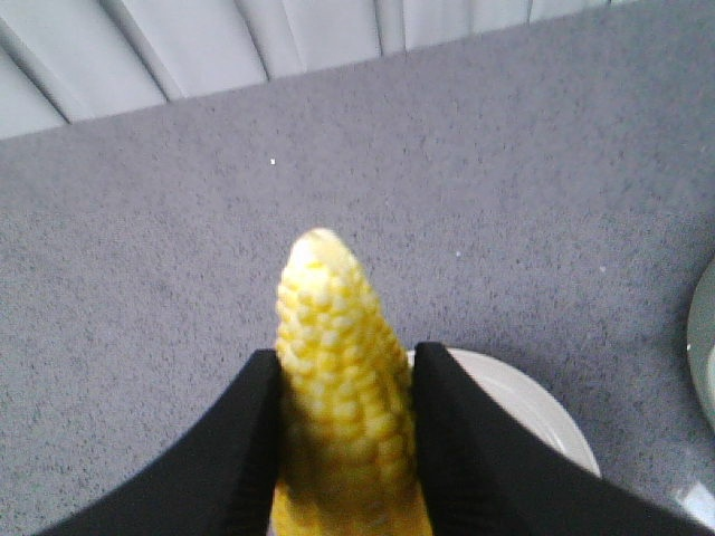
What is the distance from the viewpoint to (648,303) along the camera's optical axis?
42.5cm

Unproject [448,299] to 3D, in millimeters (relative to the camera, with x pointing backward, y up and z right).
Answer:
(-453, -46, 86)

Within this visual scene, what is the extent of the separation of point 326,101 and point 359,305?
1.681 feet

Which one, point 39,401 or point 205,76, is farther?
point 205,76

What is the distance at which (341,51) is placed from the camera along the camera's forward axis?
602 mm

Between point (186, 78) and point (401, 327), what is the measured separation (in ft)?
1.208

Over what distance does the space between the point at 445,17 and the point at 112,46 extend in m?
0.339

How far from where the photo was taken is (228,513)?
64mm

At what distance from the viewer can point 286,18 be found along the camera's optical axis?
0.562 m

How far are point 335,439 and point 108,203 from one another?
0.557 meters

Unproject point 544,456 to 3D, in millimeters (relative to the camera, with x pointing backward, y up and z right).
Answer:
(-75, -29, 27)

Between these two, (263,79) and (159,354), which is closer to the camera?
(159,354)

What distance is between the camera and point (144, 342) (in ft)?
1.630

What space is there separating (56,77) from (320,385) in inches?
24.22

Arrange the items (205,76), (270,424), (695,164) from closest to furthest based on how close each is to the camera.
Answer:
(270,424)
(695,164)
(205,76)

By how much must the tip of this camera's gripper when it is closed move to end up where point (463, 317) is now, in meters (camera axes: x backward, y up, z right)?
(-0.323, -0.029, 0.096)

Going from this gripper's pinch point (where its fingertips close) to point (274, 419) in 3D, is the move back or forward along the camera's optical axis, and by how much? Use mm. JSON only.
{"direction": "back", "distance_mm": 21}

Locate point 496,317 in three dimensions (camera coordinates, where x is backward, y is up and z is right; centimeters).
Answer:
(-43.9, -5.8, 12.1)

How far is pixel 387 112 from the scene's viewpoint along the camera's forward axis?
0.566 m

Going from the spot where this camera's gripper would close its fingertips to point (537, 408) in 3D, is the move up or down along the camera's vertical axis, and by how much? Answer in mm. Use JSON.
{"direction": "down", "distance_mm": 82}

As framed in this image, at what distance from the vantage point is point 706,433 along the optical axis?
37.9 centimetres

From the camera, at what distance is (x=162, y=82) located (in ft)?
2.022

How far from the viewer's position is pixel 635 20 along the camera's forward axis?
1.837 ft

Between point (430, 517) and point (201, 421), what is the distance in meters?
0.045

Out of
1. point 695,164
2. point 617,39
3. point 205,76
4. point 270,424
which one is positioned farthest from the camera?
point 205,76

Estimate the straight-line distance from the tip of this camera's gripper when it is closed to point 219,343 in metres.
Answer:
0.382

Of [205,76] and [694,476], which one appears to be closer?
[694,476]
